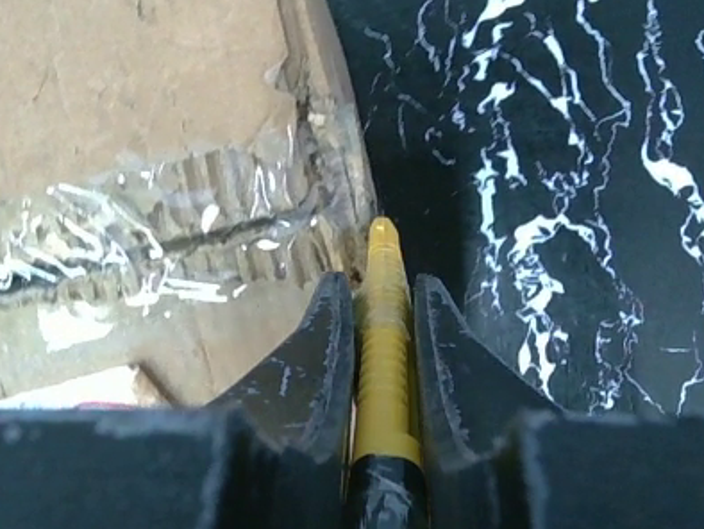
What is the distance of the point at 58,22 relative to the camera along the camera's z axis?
19.8 centimetres

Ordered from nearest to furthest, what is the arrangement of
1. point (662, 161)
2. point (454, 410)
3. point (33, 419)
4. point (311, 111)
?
point (33, 419)
point (454, 410)
point (311, 111)
point (662, 161)

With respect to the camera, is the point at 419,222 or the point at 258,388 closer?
the point at 258,388

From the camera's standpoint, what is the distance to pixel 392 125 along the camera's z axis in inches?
14.96

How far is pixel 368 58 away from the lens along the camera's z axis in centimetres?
38.0

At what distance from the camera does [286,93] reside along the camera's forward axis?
7.53 inches

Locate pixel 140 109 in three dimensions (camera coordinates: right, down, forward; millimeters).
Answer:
(-59, -43, 196)

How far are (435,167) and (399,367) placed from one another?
0.28 meters

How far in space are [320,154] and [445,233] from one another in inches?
7.76

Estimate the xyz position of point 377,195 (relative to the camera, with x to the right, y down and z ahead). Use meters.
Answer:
(0.014, -0.038, 0.382)

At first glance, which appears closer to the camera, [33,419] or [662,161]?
[33,419]

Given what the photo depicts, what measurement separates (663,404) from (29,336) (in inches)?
12.36

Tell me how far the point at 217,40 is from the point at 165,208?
49 mm

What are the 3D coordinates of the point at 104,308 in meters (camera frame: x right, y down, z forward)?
(-0.068, 0.012, 0.198)

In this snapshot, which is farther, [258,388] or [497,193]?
[497,193]

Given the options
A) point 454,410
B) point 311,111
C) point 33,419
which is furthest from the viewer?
point 311,111

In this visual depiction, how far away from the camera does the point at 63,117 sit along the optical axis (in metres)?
0.20

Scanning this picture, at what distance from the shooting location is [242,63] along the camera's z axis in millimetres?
192

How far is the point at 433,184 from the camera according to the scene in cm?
37.9

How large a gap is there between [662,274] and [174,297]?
0.909ft

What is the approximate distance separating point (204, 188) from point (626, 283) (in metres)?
0.26

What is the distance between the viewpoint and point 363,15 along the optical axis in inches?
14.94

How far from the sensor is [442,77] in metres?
0.38
